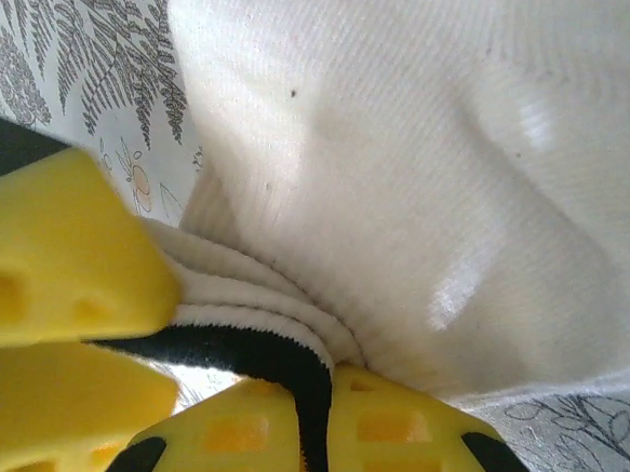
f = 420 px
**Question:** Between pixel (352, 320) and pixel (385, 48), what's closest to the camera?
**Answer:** Going with pixel (385, 48).

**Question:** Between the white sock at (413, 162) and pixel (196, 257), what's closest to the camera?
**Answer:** Going with the white sock at (413, 162).

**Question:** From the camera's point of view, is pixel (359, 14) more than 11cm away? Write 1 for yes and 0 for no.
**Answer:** 0

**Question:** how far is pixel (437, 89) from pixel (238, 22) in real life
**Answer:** Best guess: 4.2cm.

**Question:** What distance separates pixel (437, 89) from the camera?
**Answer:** 6.2cm, roughly.

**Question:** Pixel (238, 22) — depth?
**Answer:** Depth: 8.0cm.

